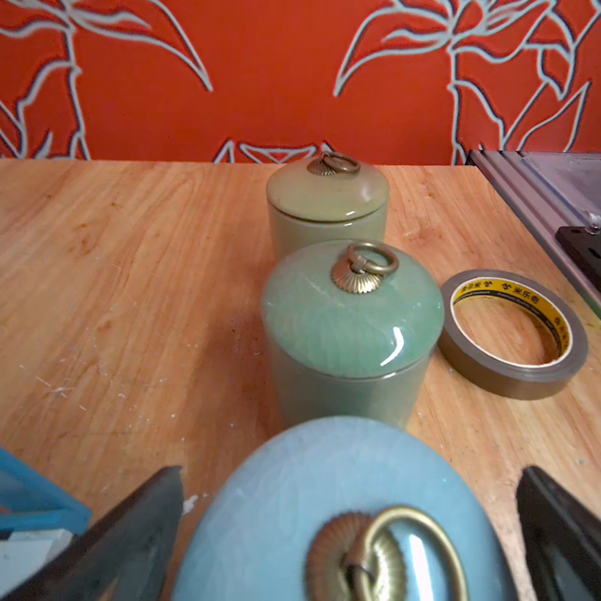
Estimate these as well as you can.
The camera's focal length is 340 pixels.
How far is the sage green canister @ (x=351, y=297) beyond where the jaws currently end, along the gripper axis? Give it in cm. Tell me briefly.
Around 5.6 centimeters to go.
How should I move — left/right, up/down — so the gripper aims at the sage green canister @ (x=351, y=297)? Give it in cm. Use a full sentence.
Move 0.2 centimeters to the right and 2.5 centimeters up to align with the sage green canister @ (x=351, y=297).
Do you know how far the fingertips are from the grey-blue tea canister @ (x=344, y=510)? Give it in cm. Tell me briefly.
It's 1.8 centimeters.
